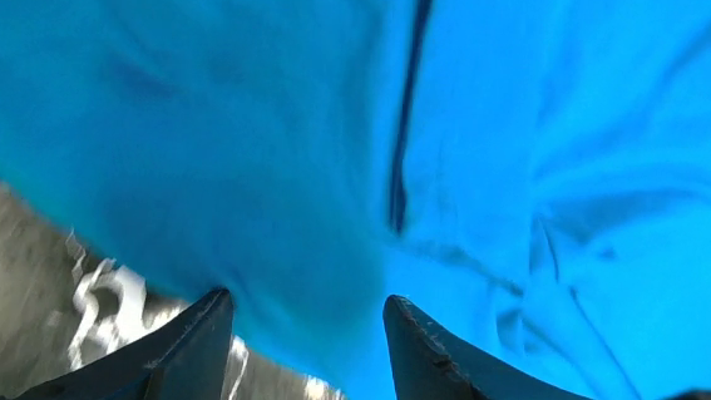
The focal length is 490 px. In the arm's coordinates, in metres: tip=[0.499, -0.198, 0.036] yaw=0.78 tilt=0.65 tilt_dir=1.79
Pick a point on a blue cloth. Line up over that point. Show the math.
Blue cloth: at (196, 102)
Spot straight below the gripper: (302, 301)
Gap right in the picture ≈ -0.029 m
Gap up in the picture ≈ 0.060 m
Picture right, in the arm's axes = (cos(yaw), sin(yaw)) = (cos(0.78), sin(0.78)) = (0.711, 0.703)
Picture up, in the arm's axes = (-sin(yaw), cos(yaw)) = (-0.703, 0.711)
Move = gap right · picture right + gap up · picture up = -0.029 · (0.711, 0.703) + 0.060 · (-0.703, 0.711) = (-0.063, 0.022) m
Target = tip + move = (0.499, -0.198) + (-0.063, 0.022) = (0.436, -0.176) m
Distance to move = √((-0.063)² + 0.022²) = 0.067 m
Lined up to begin with (within 0.02 m)? 0.067 ≥ 0.02, so no
